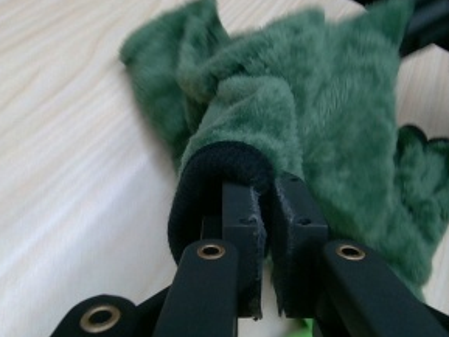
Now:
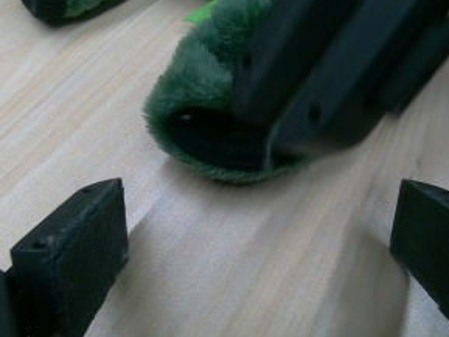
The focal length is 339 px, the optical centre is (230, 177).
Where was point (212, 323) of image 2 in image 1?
out of view
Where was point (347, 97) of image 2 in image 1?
moved
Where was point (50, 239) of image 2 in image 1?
on the gripper
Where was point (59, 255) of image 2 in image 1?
on the gripper
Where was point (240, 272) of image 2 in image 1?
out of view
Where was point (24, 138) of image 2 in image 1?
out of view
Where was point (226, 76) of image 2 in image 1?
moved
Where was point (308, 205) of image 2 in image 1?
out of view
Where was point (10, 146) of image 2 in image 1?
out of view
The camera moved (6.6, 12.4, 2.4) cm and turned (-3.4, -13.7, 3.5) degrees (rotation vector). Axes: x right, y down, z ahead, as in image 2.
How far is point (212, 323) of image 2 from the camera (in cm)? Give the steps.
Same point in image 1: out of view, so can't triangulate
Depth ≈ 9.3 cm
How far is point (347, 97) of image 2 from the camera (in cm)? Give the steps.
Same point in image 1: it moved, so can't triangulate
Depth ≈ 6.4 cm
